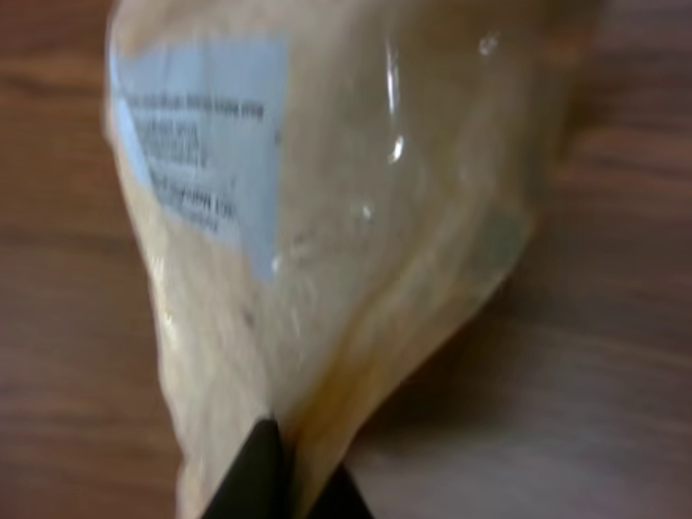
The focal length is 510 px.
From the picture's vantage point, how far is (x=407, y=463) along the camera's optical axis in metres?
0.185

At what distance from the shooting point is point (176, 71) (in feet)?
0.511

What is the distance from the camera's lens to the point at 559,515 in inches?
6.71

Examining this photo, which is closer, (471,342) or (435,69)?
(435,69)

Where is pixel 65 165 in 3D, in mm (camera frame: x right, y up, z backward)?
(-117, 39, -200)

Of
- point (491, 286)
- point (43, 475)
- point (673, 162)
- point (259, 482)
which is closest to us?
point (259, 482)

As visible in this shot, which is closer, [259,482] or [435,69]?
[259,482]

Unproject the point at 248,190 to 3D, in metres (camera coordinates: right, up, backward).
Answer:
(-0.030, 0.021, -0.153)

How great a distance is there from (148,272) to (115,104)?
0.065m

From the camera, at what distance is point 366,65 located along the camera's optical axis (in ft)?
0.441

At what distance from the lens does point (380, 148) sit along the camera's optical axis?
0.141 meters

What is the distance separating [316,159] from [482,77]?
1.89 inches

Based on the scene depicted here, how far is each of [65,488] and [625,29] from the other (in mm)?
328

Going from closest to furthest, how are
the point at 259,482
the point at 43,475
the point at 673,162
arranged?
the point at 259,482, the point at 673,162, the point at 43,475

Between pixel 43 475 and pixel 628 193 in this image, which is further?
pixel 43 475

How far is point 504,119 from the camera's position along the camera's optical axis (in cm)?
13.8

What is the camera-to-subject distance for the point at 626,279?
14.2cm

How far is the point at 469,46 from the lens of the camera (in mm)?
133

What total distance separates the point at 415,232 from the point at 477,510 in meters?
0.103

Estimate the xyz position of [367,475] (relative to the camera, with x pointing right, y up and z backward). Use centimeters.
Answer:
(0.8, -8.2, -19.3)

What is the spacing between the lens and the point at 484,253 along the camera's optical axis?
150 mm

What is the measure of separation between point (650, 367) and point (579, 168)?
0.058 metres

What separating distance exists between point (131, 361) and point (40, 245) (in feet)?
0.224
